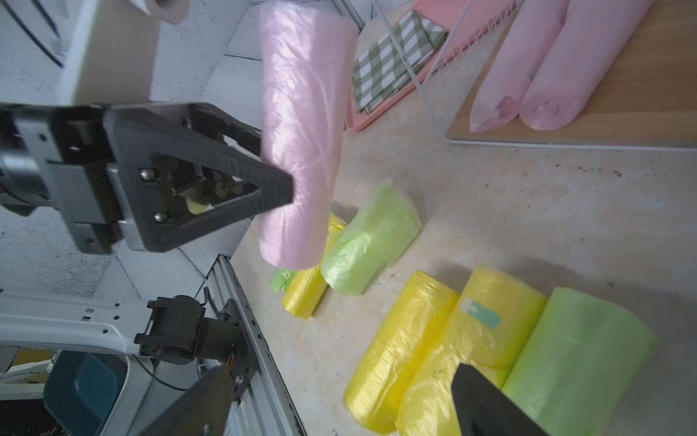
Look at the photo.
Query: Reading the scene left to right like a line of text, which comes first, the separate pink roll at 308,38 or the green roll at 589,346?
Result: the separate pink roll
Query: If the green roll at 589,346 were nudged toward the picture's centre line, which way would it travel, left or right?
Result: left
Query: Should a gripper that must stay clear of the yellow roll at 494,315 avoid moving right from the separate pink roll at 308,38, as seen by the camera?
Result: yes
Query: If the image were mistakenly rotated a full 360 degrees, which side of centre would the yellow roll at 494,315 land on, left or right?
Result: right
